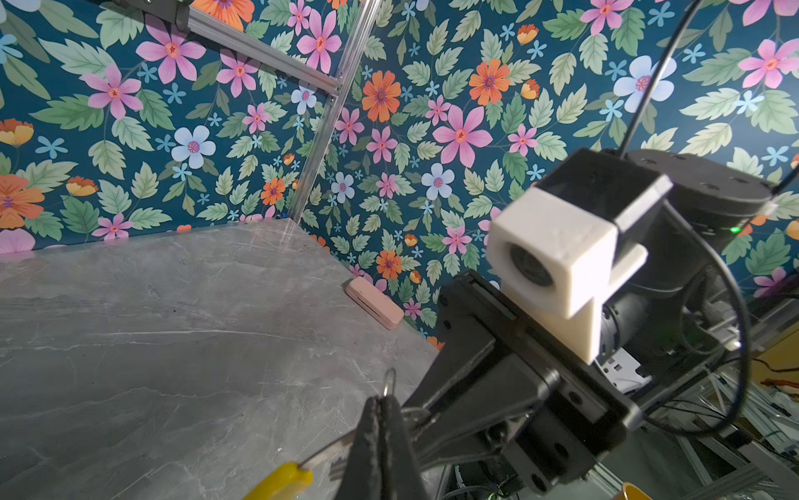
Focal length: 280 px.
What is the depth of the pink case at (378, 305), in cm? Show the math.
Real size ≈ 16.5 cm
Edge pixels: (350, 281), (399, 323)
Size in the image = √((399 − 350)² + (323 − 281)²) = 65 px
Depth = focal length × real size ÷ size in the image = 280 × 16.5 ÷ 65 = 71.1 cm
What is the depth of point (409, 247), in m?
0.817
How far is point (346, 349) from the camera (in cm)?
60.4
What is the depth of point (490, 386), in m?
0.129
